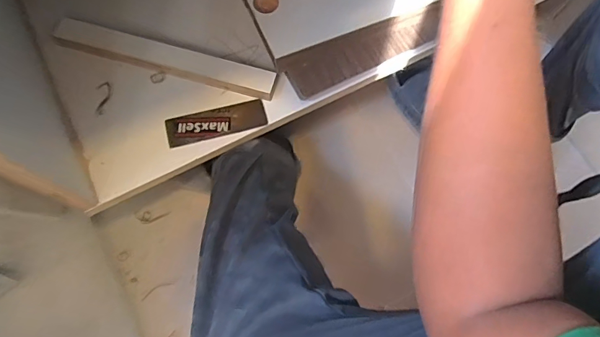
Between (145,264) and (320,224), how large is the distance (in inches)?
10.75

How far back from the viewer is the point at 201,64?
1.838 ft

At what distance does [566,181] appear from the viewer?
723 millimetres

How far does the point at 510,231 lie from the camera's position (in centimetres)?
22.1

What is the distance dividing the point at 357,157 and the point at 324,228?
13.3 cm

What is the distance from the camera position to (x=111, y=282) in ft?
2.027

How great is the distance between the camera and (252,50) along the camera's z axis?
58.9 centimetres

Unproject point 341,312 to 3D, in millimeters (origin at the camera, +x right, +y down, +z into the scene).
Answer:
(36, 126, 361)

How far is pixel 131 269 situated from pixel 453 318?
52.9 centimetres

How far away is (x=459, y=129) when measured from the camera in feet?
0.786

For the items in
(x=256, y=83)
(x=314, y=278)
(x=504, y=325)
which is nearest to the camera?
(x=504, y=325)

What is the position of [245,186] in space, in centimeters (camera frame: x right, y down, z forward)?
(-6.8, 2.2, 51.6)

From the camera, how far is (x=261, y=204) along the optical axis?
0.463 meters

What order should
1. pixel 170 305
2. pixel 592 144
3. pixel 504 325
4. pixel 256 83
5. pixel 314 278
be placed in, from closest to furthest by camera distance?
1. pixel 504 325
2. pixel 314 278
3. pixel 256 83
4. pixel 170 305
5. pixel 592 144

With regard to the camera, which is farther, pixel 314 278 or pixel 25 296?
pixel 25 296

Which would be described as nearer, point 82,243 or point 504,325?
point 504,325

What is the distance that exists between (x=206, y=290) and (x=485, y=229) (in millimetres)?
283

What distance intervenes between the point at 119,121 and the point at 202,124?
11.2 cm

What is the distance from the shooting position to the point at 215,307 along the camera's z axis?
366mm

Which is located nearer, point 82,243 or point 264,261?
point 264,261

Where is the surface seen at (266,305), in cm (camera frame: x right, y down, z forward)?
(-2.8, 11.8, 35.5)

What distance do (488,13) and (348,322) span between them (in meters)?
0.249

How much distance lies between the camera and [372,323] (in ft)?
1.115
